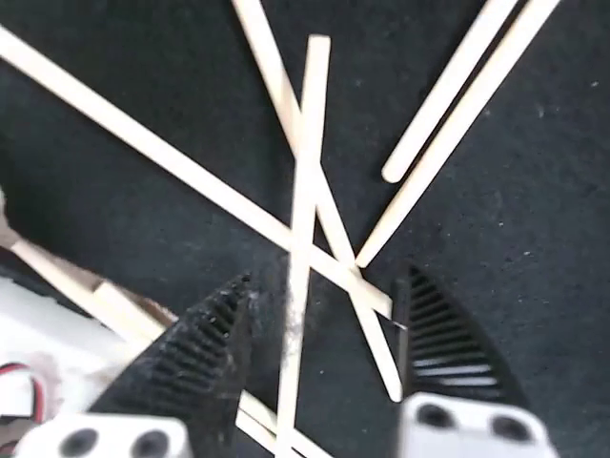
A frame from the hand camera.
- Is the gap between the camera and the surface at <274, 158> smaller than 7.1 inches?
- Yes.
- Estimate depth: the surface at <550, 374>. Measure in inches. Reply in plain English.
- 6.4 inches or so.
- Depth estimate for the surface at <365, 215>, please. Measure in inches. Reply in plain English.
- The surface at <365, 215> sits about 5.3 inches away.
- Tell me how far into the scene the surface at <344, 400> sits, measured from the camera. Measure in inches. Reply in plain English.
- About 6.6 inches from the camera.
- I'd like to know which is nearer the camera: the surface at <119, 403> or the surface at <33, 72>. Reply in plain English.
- Looks like the surface at <119, 403>.
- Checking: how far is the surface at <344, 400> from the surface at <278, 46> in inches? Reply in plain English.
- My estimate is 5.1 inches.
